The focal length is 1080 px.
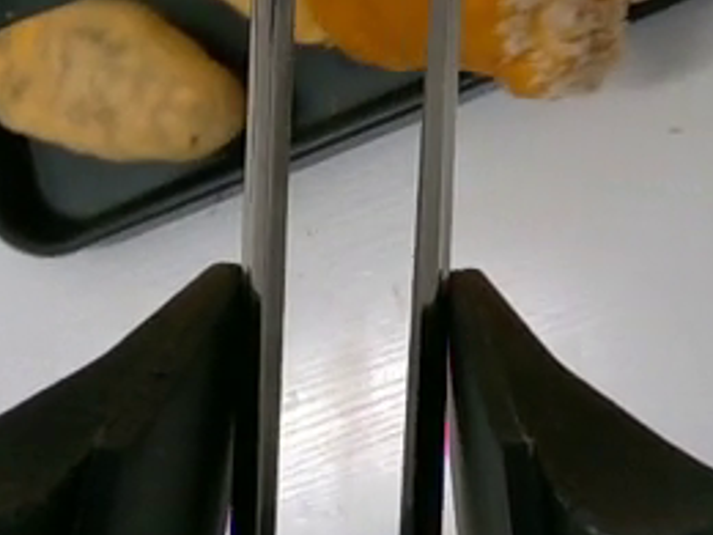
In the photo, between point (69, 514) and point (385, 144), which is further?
point (385, 144)

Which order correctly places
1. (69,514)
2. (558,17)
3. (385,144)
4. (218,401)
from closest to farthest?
(69,514) < (218,401) < (558,17) < (385,144)

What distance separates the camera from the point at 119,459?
8.6 centimetres

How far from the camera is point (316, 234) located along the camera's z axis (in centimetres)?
41.6

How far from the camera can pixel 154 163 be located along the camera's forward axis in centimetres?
44.0

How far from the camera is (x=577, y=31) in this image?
0.30 m

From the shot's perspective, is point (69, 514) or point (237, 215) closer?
point (69, 514)

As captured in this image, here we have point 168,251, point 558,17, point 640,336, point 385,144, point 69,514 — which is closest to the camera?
point 69,514

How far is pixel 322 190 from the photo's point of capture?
0.41 metres

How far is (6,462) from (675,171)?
31.7 cm

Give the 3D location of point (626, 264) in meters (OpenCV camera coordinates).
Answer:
(0.094, -0.001, 0.373)

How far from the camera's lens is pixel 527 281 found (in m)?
0.39

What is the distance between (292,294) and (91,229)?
87 millimetres

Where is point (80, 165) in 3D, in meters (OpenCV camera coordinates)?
(-0.116, -0.043, 0.455)

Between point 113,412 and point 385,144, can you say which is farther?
point 385,144

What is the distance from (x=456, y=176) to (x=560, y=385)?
0.30 meters

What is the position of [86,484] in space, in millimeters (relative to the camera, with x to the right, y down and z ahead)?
(-19, 15, 79)

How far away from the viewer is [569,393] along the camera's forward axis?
9.9cm

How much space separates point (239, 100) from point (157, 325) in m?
0.29

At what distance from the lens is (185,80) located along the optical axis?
1.275 feet

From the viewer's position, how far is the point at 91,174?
45.4 centimetres

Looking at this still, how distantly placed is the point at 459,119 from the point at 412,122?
18mm
